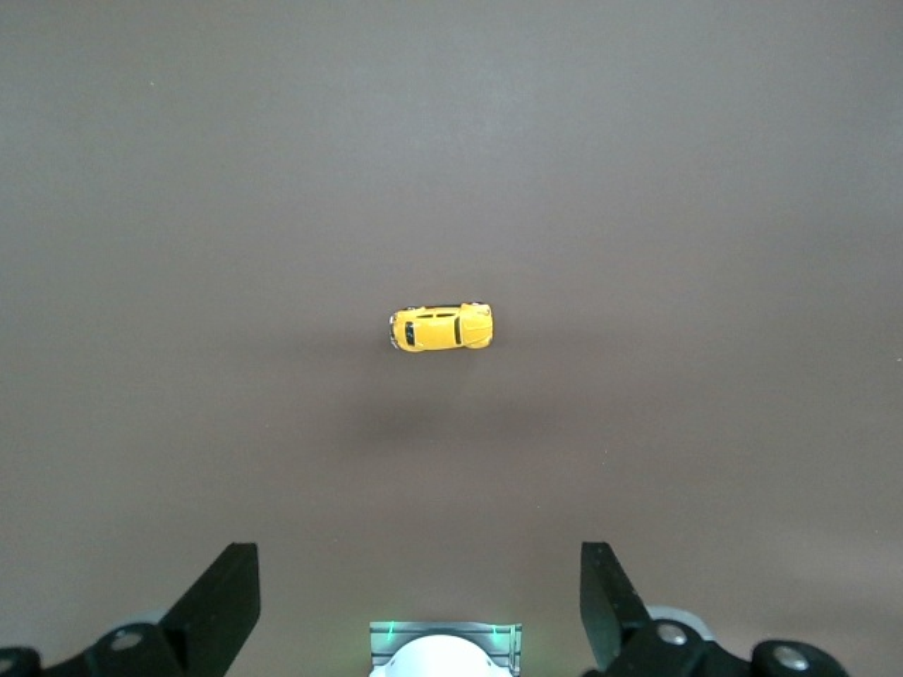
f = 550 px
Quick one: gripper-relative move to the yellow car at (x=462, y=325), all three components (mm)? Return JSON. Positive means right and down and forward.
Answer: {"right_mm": 16, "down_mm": -47, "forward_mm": 412}
